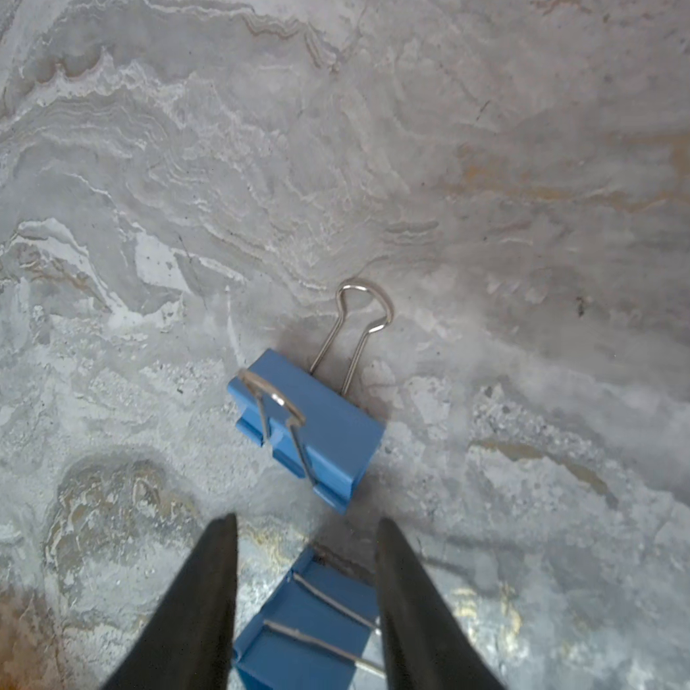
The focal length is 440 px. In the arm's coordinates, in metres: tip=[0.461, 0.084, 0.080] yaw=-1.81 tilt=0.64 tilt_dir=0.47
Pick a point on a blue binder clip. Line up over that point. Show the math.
Blue binder clip: pixel (324, 438)
Where the gripper would land: (392, 446)
Gap right in the picture ≈ -0.017 m
Gap up in the picture ≈ 0.006 m
Picture right, in the arm's axes = (cos(yaw), sin(yaw)) = (cos(-1.81), sin(-1.81)) = (-0.237, -0.972)
Picture up, in the arm's axes = (-sin(yaw), cos(yaw)) = (0.972, -0.237)
Move = gap right × picture right + gap up × picture up = -0.017 × (-0.237, -0.972) + 0.006 × (0.972, -0.237) = (0.010, 0.015) m
Goal = tip + move = (0.461, 0.084) + (0.010, 0.015) = (0.471, 0.099) m
Distance to move = √(0.010² + 0.015²) = 0.018 m
Lined up before the move (within 0.02 m)? 0.018 < 0.02, so yes
